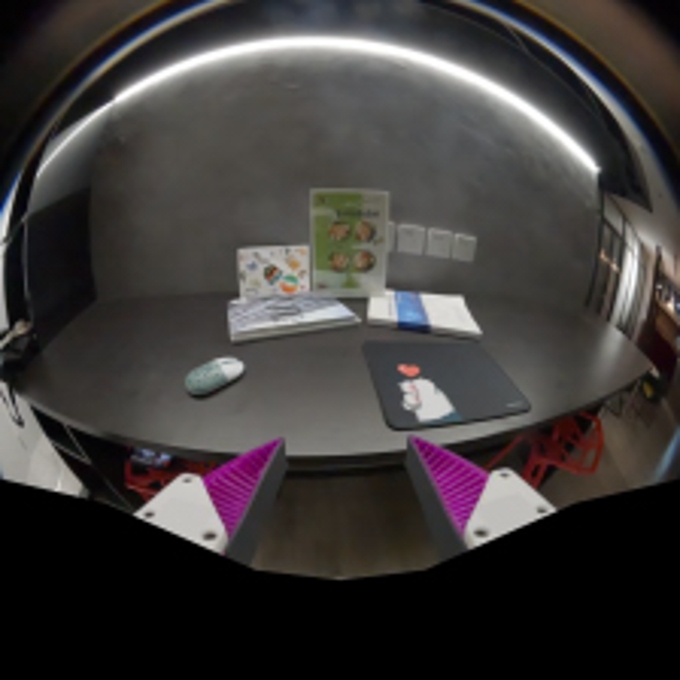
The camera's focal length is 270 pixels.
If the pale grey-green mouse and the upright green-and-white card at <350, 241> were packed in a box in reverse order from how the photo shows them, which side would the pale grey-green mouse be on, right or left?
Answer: right
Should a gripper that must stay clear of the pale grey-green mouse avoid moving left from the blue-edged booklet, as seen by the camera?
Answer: yes
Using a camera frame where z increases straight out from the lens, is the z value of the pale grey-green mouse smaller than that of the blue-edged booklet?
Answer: yes
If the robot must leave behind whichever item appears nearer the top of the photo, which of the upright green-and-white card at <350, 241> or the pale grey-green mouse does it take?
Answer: the pale grey-green mouse
